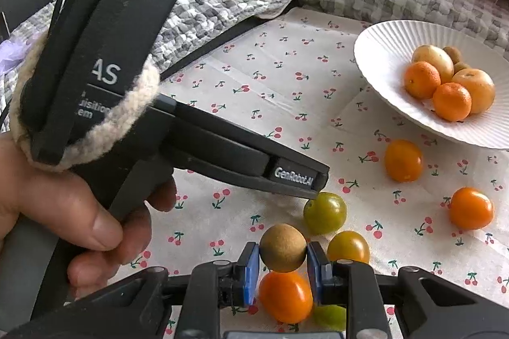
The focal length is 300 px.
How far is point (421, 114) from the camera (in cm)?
24.6
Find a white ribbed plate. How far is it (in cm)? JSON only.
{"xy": [384, 48], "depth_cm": 29.9}
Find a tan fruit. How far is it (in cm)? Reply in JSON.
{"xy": [474, 81], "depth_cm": 23.9}
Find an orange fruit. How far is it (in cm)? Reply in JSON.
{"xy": [452, 101], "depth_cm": 23.2}
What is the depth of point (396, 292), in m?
0.086
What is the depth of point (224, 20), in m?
0.337
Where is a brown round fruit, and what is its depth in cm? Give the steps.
Pixel: (283, 245)
Edges: (282, 223), (282, 272)
Apparent size = 272 - 223 = 49 px
True size: about 2.3 cm
Distance from the camera = focal length * true size / apparent size = 300 * 2.3 / 49 = 14.1 cm
